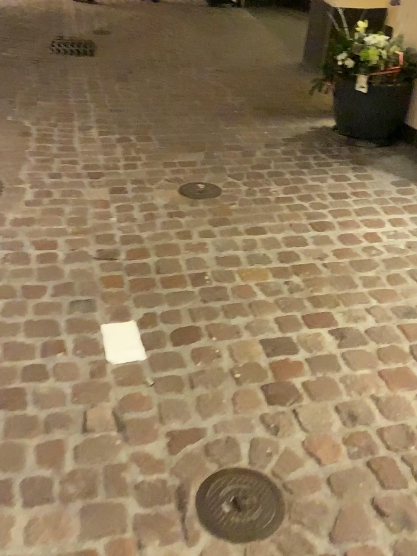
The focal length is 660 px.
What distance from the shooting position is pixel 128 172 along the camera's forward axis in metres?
3.27

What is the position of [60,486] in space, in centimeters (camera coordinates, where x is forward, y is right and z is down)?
(154, -34, 48)

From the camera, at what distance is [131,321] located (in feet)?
7.02

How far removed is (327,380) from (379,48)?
2348mm

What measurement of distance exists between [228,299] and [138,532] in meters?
0.97

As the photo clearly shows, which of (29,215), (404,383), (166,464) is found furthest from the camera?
(29,215)

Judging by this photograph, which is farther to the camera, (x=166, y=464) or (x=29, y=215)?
(x=29, y=215)

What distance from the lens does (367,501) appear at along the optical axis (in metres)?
1.54

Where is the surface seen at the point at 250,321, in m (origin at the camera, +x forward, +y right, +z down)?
(2.16, 0.14, 0.14)

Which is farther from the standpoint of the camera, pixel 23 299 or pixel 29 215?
pixel 29 215

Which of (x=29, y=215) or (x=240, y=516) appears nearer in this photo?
(x=240, y=516)

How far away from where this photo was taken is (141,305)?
87.5 inches

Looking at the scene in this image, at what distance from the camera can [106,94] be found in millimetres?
4422

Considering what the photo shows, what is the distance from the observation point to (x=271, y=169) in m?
3.37

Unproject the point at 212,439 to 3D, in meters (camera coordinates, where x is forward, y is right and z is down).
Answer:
(1.70, 0.01, 0.42)

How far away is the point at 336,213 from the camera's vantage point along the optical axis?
2.92 meters

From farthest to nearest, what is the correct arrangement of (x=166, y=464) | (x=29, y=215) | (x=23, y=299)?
(x=29, y=215) > (x=23, y=299) > (x=166, y=464)

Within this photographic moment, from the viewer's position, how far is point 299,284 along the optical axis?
7.78ft

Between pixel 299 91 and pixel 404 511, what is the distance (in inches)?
148

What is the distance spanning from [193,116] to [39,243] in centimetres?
188

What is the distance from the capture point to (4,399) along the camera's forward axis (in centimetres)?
178

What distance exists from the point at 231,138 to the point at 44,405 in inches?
94.0

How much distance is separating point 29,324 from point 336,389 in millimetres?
973
